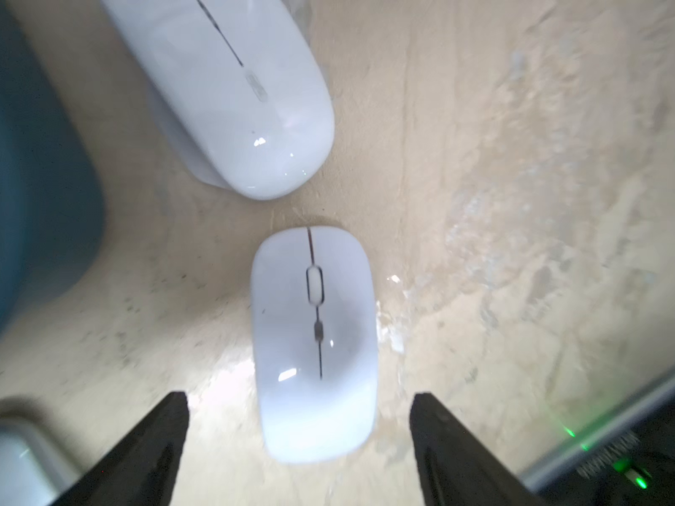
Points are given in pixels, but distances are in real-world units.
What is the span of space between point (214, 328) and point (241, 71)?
0.10 m

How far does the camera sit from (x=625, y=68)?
165 millimetres

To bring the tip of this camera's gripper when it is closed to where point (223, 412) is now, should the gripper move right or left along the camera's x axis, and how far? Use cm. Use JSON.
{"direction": "left", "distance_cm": 4.3}

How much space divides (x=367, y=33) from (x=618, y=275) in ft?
0.62

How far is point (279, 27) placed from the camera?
9.3 centimetres

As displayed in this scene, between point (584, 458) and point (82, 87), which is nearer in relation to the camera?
point (82, 87)

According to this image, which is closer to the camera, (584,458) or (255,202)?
(255,202)

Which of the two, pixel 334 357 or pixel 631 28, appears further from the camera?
pixel 631 28

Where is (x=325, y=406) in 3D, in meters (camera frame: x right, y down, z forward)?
(-0.006, 0.064, 0.128)

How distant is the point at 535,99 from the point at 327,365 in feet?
0.52

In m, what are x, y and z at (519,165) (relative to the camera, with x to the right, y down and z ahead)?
(0.092, -0.042, 0.157)

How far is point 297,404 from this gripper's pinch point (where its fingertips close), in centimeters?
3.3

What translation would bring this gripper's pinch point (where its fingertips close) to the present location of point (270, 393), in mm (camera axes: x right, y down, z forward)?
(-18, 10, 27)

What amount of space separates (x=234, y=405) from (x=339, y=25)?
16.9 centimetres

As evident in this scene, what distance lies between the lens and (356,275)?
133mm

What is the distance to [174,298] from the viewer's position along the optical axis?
118 mm

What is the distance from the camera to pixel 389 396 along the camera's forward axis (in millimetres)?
157

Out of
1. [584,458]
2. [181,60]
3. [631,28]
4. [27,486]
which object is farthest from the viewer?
[584,458]

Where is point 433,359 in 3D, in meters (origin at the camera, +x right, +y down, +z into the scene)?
(0.050, 0.053, 0.161)

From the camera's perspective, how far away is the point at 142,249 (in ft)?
0.37

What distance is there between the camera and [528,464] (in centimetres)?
19.1

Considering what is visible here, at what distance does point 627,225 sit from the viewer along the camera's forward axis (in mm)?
182

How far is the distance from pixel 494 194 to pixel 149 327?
0.580 ft

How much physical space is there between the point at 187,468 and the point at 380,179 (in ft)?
0.53

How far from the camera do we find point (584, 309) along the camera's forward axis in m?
0.18

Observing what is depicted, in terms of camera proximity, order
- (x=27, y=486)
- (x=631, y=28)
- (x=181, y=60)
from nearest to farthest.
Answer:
(x=181, y=60), (x=27, y=486), (x=631, y=28)

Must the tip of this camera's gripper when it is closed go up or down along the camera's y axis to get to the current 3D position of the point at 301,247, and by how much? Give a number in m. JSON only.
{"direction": "up", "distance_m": 0.050}
